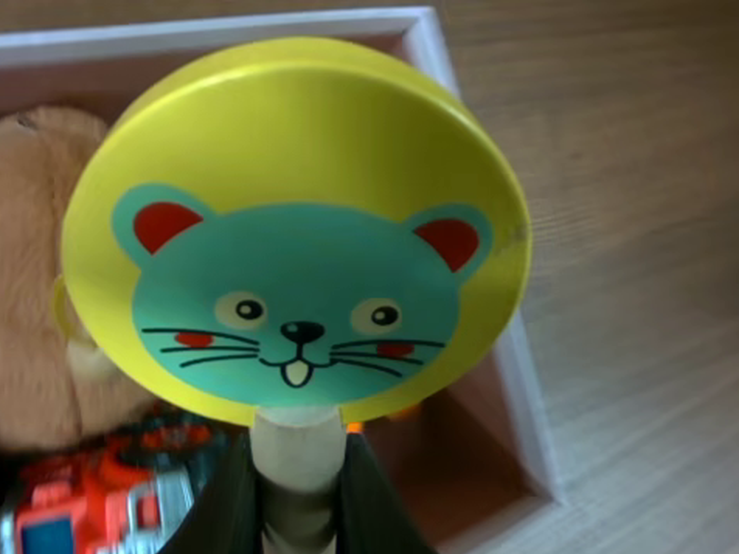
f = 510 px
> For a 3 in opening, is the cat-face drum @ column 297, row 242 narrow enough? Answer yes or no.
yes
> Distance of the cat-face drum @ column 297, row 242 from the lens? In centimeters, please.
Estimated at 6.8 cm.
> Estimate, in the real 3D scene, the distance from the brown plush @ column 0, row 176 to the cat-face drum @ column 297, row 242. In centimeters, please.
It's about 11.7 cm.
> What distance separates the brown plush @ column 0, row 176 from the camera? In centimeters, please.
It's about 14.3 cm away.
